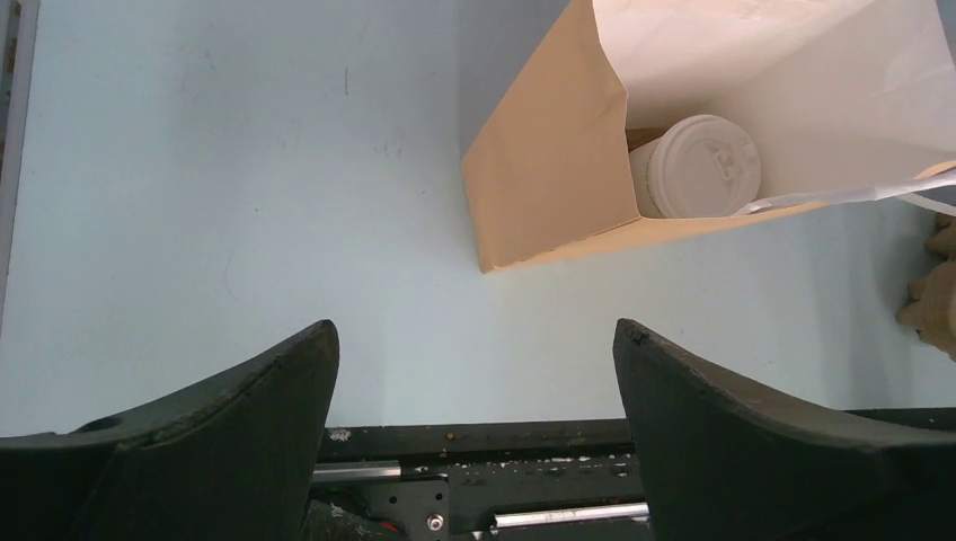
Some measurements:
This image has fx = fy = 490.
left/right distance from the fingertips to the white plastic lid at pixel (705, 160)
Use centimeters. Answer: 17.5 to the right
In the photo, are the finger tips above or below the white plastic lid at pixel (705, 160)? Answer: below
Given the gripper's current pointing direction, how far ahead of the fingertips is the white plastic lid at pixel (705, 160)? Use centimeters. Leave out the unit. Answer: 22.0
